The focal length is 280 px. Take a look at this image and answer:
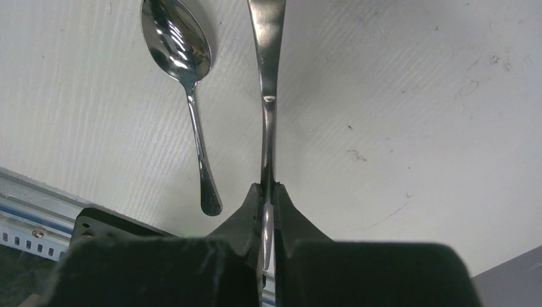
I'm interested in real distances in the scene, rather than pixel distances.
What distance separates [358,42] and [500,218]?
199mm

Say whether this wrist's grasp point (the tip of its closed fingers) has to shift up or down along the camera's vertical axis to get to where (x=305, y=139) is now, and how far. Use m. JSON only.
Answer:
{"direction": "up", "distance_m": 0.029}

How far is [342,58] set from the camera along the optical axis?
157 millimetres

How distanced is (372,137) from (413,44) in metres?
0.062

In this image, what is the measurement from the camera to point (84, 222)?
0.264 meters

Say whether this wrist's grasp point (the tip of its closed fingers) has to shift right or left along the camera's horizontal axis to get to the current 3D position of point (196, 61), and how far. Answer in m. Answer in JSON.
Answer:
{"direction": "left", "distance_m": 0.040}

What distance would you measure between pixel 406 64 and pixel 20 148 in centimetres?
28.0

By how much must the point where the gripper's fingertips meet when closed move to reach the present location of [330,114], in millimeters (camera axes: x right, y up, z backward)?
(39, 45, -30)

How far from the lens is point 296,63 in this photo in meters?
0.160

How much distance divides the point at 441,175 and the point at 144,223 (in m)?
0.262

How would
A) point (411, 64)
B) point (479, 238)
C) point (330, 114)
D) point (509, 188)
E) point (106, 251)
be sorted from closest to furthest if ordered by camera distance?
1. point (106, 251)
2. point (411, 64)
3. point (330, 114)
4. point (509, 188)
5. point (479, 238)

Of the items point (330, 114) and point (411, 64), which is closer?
point (411, 64)

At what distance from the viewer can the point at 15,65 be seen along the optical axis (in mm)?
170

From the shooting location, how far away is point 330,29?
0.487ft

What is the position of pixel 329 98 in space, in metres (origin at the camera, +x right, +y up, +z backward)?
(0.036, 0.036, -0.173)

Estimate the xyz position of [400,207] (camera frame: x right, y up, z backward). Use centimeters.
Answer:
(10.6, -4.2, -22.6)

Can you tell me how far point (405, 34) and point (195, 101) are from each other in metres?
0.129

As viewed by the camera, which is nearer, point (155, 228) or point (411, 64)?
point (411, 64)

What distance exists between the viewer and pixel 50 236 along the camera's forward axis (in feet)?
0.919

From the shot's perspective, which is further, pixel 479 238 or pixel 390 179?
pixel 479 238

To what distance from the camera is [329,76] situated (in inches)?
6.46

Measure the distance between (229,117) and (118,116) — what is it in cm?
7.7

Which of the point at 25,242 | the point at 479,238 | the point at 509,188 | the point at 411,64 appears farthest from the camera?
the point at 25,242

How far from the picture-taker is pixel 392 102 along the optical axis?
0.172m

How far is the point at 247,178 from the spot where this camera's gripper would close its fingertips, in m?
0.069

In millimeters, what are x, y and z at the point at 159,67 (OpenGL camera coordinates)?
(-68, 53, -166)

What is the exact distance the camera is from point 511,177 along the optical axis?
0.202 meters
